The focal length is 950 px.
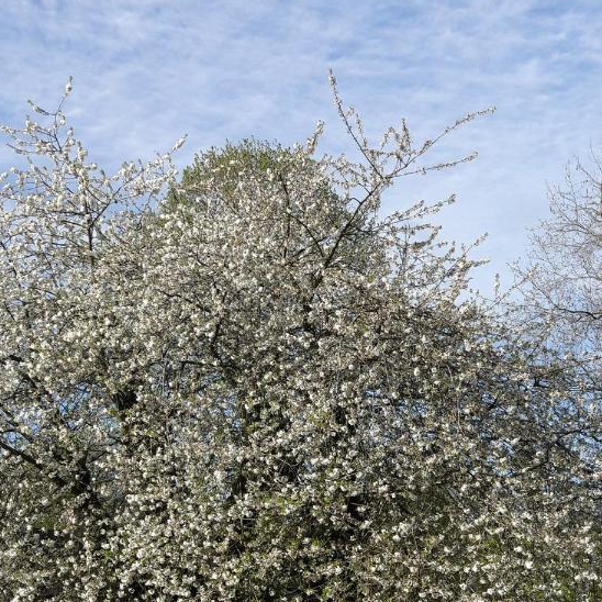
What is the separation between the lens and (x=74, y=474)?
13.5 meters

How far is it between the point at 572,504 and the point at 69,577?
705 centimetres

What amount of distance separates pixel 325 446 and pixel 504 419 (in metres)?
2.79

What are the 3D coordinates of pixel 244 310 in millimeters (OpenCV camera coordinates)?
(-832, 139, 13962)

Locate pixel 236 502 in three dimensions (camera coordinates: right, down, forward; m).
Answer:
(-0.83, 2.62, 12.20)

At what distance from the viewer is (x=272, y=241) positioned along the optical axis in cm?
1473

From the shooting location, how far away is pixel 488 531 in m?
11.5

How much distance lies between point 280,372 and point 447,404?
236 cm

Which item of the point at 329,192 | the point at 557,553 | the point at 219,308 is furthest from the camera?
the point at 329,192

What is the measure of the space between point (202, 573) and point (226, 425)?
2.20m

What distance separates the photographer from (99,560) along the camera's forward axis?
42.4ft

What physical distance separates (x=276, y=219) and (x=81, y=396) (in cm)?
423

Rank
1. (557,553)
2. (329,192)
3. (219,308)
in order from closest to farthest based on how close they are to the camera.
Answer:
(557,553) < (219,308) < (329,192)

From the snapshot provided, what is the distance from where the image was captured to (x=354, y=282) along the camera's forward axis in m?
13.7

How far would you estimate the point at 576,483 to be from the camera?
13.4 metres

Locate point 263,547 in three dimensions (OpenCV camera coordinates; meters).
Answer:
(-0.48, 3.16, 12.02)

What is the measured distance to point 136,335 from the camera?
13.7 meters

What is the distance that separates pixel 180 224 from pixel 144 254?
777 mm

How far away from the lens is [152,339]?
44.1 ft

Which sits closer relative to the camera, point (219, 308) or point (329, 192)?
point (219, 308)

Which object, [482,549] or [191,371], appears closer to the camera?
[482,549]

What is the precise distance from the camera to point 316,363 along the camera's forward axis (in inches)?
518

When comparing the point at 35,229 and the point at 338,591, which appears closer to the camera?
the point at 338,591
